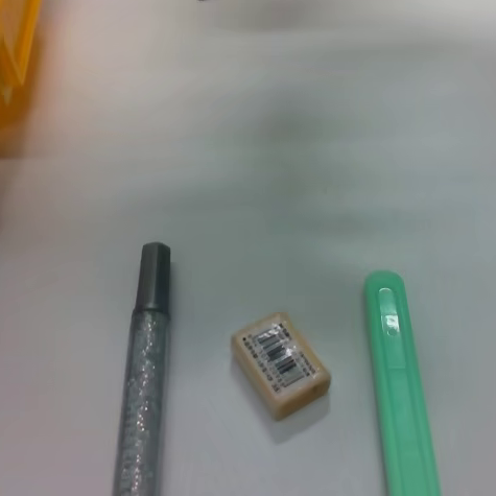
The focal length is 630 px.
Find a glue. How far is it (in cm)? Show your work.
Location: (141, 393)
Edges: (126, 368), (166, 371)
Span in pixels = sqrt((166 - 126)^2 + (371 - 368)^2) = 40 px
Physical span: about 1.4 cm
Depth = focal length * physical span / span in pixels = 630 * 1.4 / 40 = 22.1 cm
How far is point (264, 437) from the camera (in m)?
0.22
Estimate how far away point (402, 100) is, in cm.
32.5
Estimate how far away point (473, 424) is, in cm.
21.8
